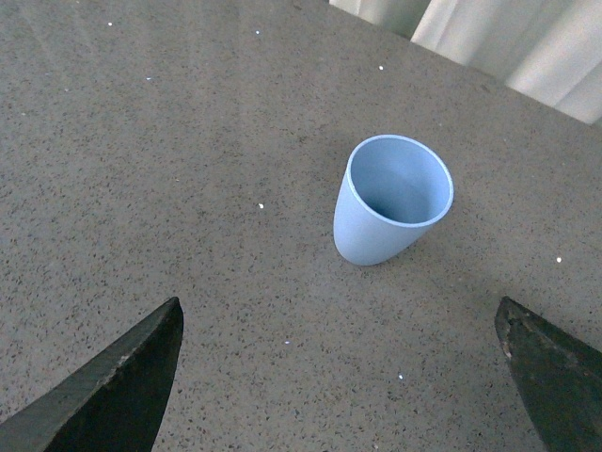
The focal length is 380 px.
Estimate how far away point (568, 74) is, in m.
0.465
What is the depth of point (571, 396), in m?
0.075
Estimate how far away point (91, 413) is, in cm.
6.3
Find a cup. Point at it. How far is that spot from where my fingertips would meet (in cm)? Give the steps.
Where the fingertips would meet: at (333, 310), depth ~ 10.2 cm
Cup: at (396, 192), depth ~ 32.4 cm
Forward = object depth - fingertip depth = 32.4 - 10.2 = 22.2 cm
Right of the fingertips ~ 7.4 cm
Down from the fingertips ~ -5.5 cm
Straight-line distance = sqrt(forward**2 + right**2 + down**2) = sqrt(22.2**2 + 7.4**2 + (-5.5)**2) = 24.0 cm
